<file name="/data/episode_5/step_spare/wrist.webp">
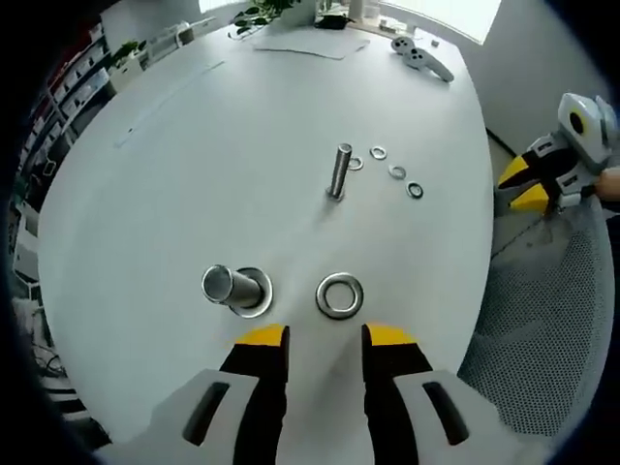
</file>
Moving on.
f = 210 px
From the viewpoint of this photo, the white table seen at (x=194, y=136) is 20.7 cm away.
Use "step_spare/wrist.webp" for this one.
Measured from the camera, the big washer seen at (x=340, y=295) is 15.3 cm away.
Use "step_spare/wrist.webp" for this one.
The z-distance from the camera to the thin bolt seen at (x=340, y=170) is 14.2 cm.
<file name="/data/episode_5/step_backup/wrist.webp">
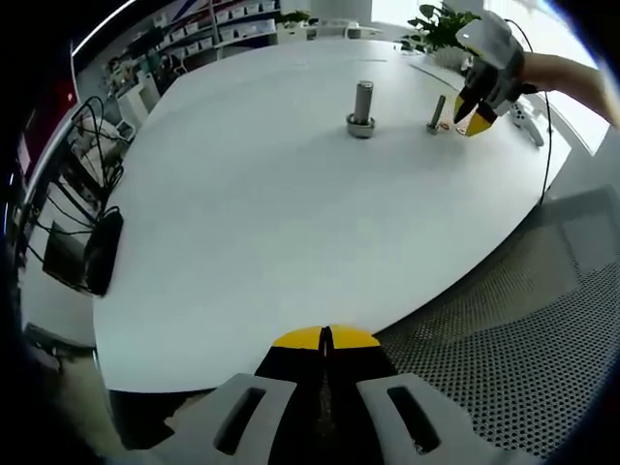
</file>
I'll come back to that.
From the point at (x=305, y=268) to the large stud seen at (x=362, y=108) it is 17.9 cm.
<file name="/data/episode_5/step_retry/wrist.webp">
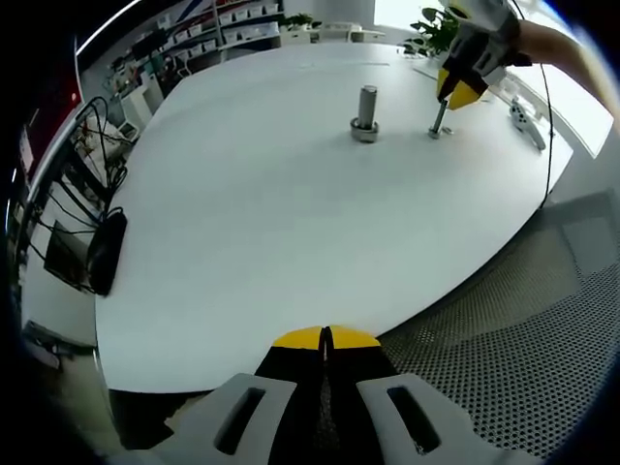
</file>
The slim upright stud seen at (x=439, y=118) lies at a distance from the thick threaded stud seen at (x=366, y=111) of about 11.6 cm.
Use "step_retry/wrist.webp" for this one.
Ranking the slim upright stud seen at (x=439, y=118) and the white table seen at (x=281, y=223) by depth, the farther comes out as the slim upright stud.
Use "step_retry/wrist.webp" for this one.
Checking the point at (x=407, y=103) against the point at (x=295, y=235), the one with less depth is the point at (x=295, y=235).
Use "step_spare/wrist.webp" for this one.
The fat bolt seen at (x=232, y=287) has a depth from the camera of 8.6 cm.
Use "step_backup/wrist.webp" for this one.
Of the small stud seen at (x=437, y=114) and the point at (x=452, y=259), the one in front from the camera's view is the point at (x=452, y=259).
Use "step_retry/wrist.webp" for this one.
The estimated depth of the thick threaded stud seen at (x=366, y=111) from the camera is 19.4 cm.
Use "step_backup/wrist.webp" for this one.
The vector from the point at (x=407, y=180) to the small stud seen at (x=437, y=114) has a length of 13.1 cm.
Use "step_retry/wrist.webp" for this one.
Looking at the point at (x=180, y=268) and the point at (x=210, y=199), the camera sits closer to the point at (x=180, y=268).
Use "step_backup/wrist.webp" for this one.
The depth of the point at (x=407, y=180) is 19.1 cm.
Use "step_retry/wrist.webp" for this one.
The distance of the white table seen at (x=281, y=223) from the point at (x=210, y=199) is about 9.0 cm.
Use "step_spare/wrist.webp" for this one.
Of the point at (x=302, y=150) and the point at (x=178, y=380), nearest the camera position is the point at (x=178, y=380).
